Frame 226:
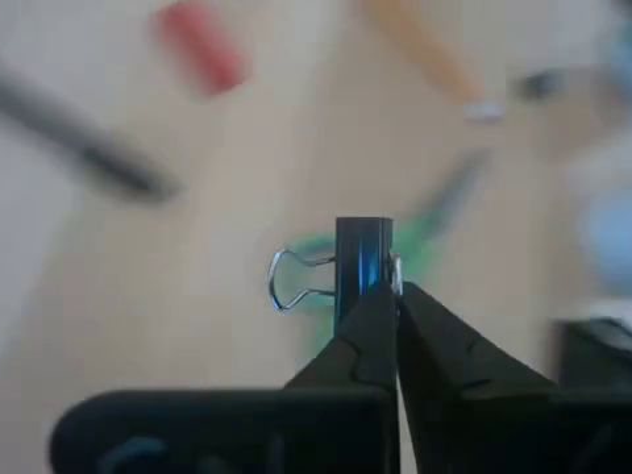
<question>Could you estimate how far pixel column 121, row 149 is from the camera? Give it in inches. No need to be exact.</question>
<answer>8</answer>
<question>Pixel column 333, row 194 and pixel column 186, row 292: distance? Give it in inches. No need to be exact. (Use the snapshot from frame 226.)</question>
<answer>4</answer>
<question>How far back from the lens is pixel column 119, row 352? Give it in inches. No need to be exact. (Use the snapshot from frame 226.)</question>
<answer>7</answer>
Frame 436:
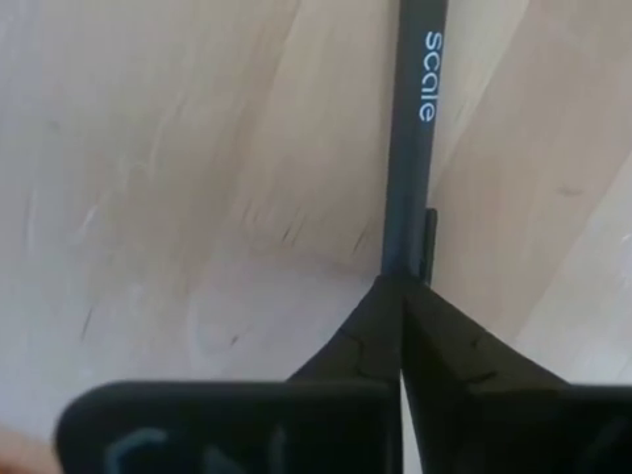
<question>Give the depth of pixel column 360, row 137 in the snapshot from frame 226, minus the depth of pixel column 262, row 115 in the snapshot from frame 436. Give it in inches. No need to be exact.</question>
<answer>7</answer>
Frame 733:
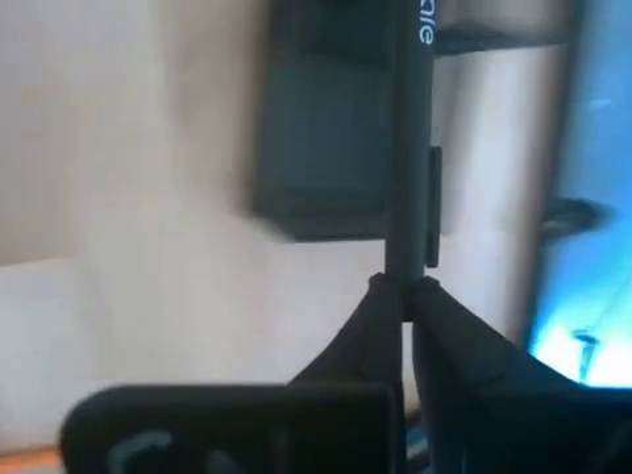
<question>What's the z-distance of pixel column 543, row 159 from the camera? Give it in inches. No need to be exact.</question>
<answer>14</answer>
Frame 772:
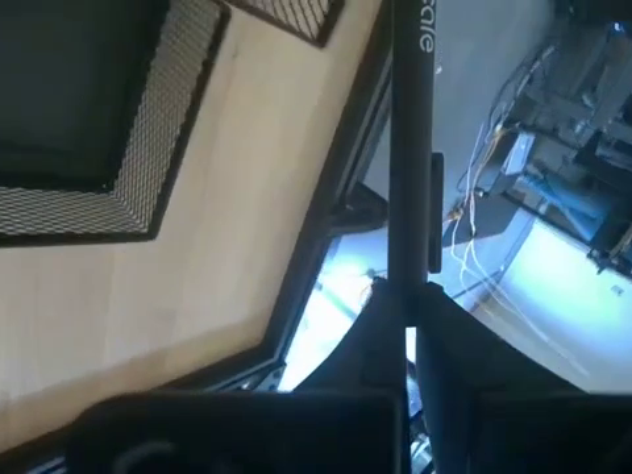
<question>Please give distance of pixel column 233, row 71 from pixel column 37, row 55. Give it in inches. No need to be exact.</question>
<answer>3</answer>
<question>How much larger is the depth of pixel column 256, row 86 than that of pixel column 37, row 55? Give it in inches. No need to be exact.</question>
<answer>3</answer>
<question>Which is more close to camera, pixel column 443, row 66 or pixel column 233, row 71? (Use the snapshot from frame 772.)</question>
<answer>pixel column 233, row 71</answer>
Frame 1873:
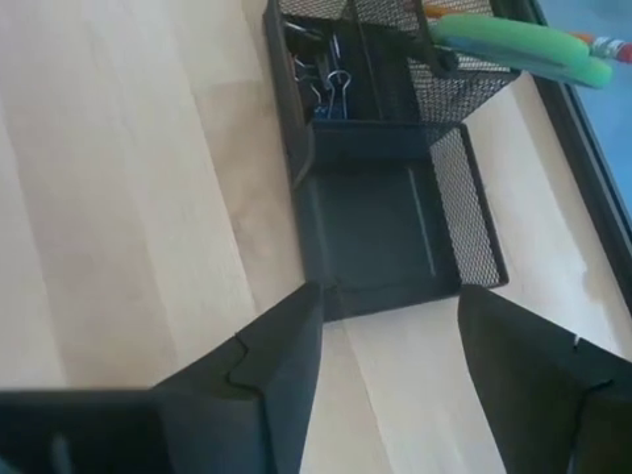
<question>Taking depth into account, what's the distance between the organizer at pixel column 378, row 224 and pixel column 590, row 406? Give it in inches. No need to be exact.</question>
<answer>9</answer>
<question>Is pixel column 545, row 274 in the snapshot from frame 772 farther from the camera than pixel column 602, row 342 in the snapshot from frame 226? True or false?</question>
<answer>True</answer>
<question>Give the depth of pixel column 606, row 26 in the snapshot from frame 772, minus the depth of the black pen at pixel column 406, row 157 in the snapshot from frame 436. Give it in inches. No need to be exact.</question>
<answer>80</answer>
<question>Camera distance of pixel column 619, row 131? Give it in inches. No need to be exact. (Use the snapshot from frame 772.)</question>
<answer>89</answer>
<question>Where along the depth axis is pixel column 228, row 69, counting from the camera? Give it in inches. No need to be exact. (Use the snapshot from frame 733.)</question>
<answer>9</answer>
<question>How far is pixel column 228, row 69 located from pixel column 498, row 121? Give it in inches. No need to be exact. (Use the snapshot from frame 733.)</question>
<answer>8</answer>
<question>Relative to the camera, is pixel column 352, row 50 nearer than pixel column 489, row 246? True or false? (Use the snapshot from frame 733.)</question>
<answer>True</answer>
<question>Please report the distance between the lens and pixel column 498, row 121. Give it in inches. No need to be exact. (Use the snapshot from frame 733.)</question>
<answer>12</answer>
